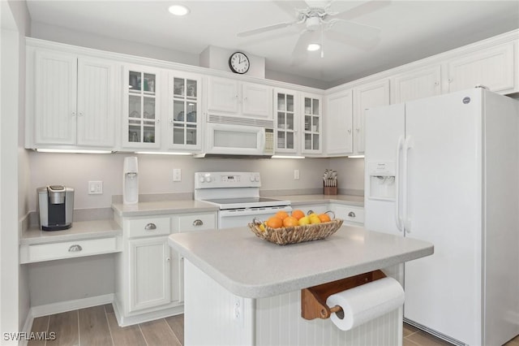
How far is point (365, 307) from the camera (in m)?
1.190
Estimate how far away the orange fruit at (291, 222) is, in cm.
141.7
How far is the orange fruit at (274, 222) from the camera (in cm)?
140.5
